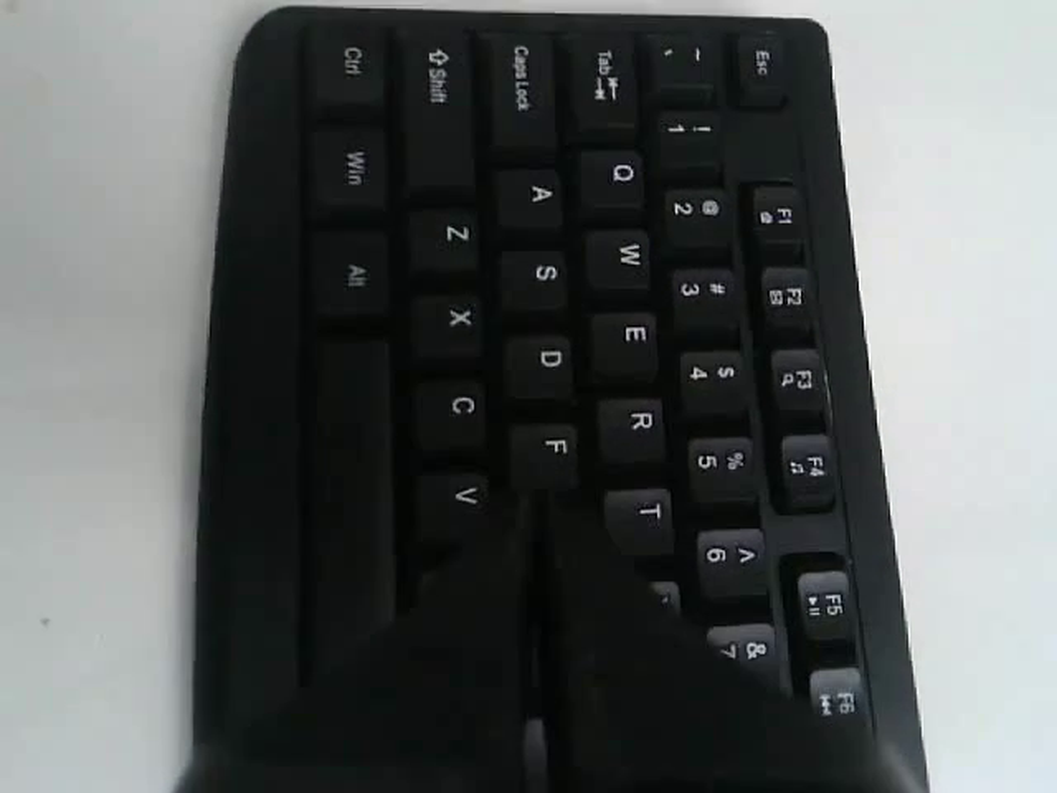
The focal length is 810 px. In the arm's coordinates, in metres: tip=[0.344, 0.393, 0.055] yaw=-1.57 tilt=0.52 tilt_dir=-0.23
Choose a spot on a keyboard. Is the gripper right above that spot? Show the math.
Keyboard: pixel (534, 251)
Where the gripper would land: (500, 563)
Gap right in the picture ≈ 0.006 m
Gap up in the picture ≈ 0.066 m
Picture right, in the arm's axes = (cos(yaw), sin(yaw)) = (cos(-1.57), sin(-1.57)) = (0.001, -1.000)
Picture up, in the arm's axes = (-sin(yaw), cos(yaw)) = (1.000, 0.001)
Move = gap right × picture right + gap up × picture up = 0.006 × (0.001, -1.000) + 0.066 × (1.000, 0.001) = (0.066, -0.006) m
Target = tip + move = (0.344, 0.393) + (0.066, -0.006) = (0.410, 0.387) m
Distance to move = √(0.066² + (-0.006)²) = 0.066 m
Lined up (within 0.02 m)? 0.066 ≥ 0.02, so no
